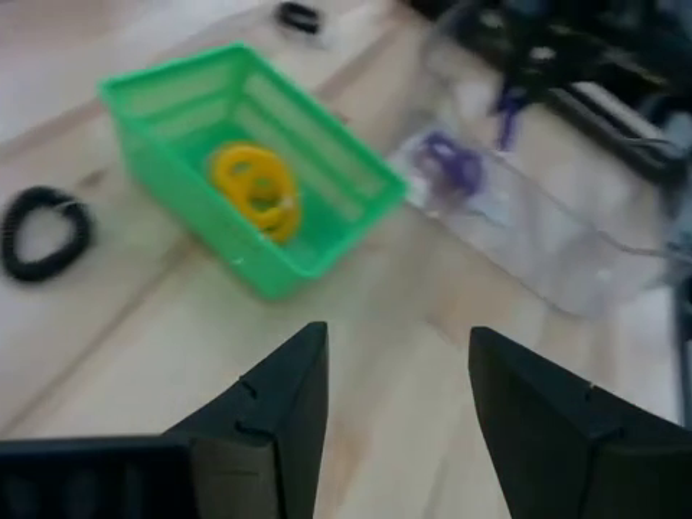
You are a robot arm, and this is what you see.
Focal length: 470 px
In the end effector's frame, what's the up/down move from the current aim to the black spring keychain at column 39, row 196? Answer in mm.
4 up
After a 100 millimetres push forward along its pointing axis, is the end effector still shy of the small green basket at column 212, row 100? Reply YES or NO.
YES
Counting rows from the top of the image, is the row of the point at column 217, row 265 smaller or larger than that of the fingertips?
smaller
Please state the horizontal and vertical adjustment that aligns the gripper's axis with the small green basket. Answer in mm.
117 to the left and 53 up
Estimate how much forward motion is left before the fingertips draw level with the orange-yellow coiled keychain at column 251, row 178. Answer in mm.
212
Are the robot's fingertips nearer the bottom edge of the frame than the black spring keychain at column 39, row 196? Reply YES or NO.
YES
